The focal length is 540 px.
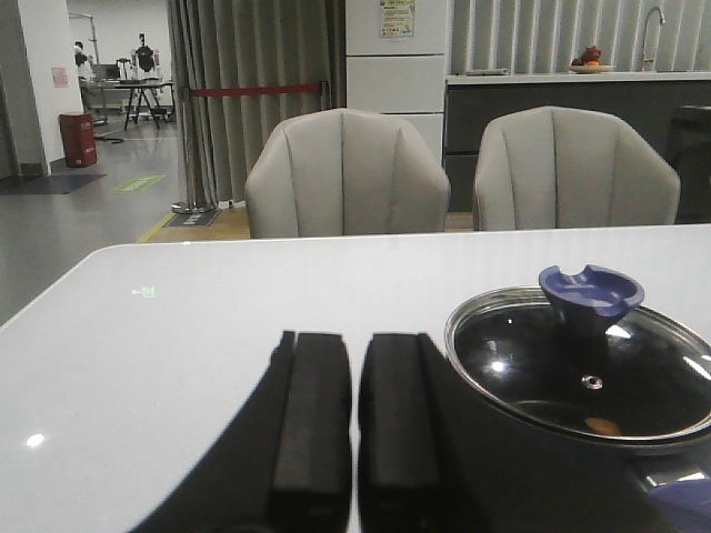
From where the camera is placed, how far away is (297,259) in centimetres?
79.2

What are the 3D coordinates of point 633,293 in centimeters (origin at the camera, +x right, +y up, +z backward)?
(16.7, -3.1, -33.2)

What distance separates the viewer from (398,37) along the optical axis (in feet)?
10.036

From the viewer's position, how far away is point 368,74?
313.5cm

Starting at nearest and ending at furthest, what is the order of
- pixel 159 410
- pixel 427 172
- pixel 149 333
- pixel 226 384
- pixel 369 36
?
pixel 159 410 → pixel 226 384 → pixel 149 333 → pixel 427 172 → pixel 369 36

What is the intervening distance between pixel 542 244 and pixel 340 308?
1.224 ft

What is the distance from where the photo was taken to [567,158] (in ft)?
4.479

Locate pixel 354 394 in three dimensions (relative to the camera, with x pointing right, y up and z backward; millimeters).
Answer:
(-1, -119, -424)

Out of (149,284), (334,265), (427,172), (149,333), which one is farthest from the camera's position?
(427,172)

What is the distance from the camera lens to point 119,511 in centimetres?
35.1

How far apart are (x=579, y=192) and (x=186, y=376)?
3.747 ft

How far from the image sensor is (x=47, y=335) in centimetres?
57.6

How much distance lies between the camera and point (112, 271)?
2.455ft

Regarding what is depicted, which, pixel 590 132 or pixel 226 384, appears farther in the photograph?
pixel 590 132

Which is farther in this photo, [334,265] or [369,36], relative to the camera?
[369,36]

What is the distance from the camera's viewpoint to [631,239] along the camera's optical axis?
2.804 feet

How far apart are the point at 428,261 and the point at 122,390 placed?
44.0 cm

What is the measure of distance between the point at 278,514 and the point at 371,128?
1.327 metres

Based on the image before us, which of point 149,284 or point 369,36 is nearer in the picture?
point 149,284

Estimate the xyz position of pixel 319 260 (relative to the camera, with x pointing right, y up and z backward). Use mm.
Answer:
(-54, -27, -787)

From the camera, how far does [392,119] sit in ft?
4.547

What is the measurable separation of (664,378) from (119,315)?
1.768 ft
